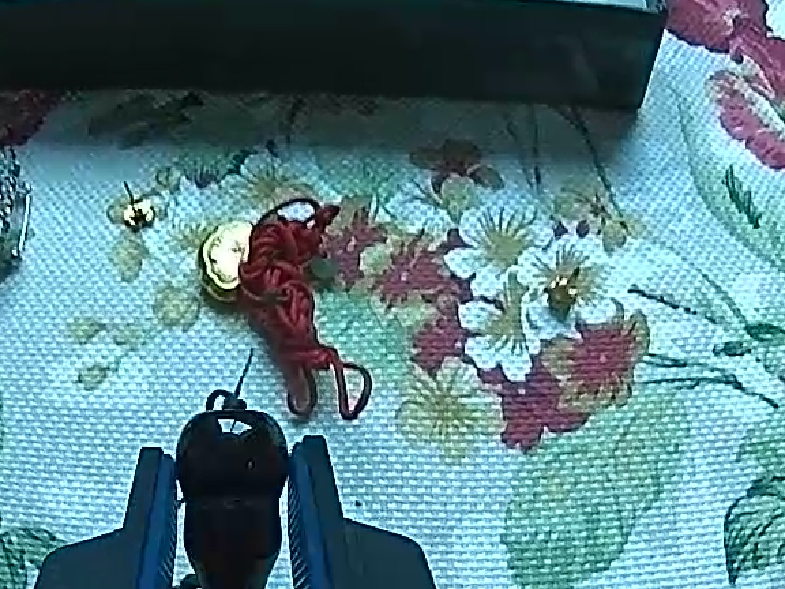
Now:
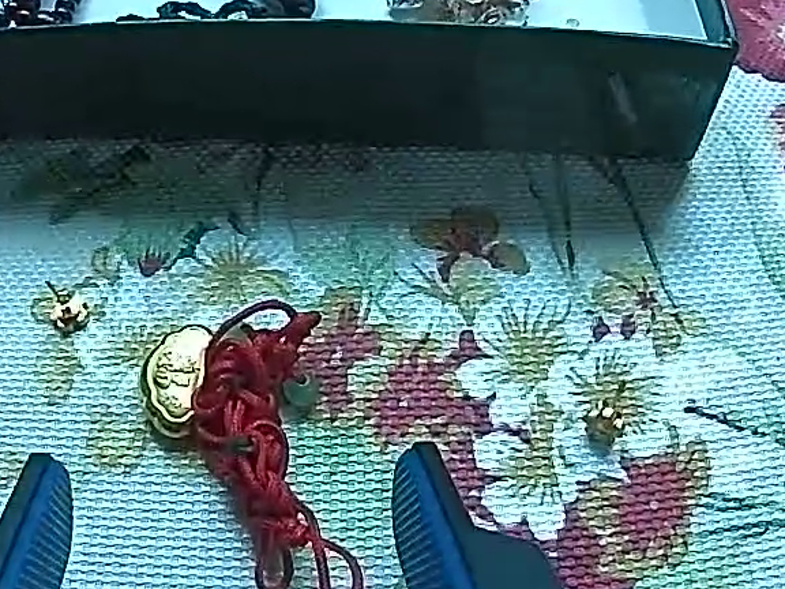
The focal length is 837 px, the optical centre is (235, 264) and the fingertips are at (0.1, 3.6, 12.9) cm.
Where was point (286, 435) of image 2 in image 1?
[312, 296]
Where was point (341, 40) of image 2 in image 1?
[353, 6]
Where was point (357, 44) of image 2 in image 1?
[363, 9]
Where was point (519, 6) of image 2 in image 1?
out of view
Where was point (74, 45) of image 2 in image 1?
[137, 7]
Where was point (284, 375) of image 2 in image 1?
[310, 253]
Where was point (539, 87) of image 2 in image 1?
[510, 45]
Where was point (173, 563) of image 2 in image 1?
[222, 392]
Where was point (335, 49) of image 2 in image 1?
[345, 13]
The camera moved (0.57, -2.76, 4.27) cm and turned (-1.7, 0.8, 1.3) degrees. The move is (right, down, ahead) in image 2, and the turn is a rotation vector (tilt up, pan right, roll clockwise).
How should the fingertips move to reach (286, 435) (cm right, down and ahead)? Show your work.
In image 1: (312, 296)
Lens distortion: small
Corrected for the turn = (312, 296) rotated by (1.7, -0.8, -1.3) degrees = (301, 270)
Disparity in y = 270 - 435 = -165 px
Pixels from centre = 270 - 264 = 6 px
Depth = (focal length * move down - pixels from centre * move ahead) / disparity = (837 * (-2.76) - 6 * 4.27) / (-165) = (-2310.12 - 25.62) / (-165) = -2335.74 / (-165) = 14.2 cm
Right of the camera = (x - centre x) * depth / focal length = (286 - 235) * 14.2 / 837 = 0.9 cm
Down from the camera = (y - centre y) * depth / focal length = (435 - 264) * 14.2 / 837 = 2.9 cm
Offset = (right, down, depth) - fingertips = (0.9, 2.9, 14.2) - (0.1, 3.6, 12.9) = (0.8, -0.7, 1.3) cm
Would the fingertips close on that exact spot? maybe
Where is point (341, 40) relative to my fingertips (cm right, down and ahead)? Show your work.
In image 1: (353, 6)
Lens distortion: too large to triangulate
Depth by eye ~ 15.1 cm
Right of the camera ~ 2.0 cm
Down from the camera ~ -4.2 cm
Offset = (right, down, depth) - fingertips = (2.0, -4.2, 15.1) - (0.1, 3.6, 12.9) = (1.9, -7.8, 2.2) cm
Would the fingertips close on that exact spot? no
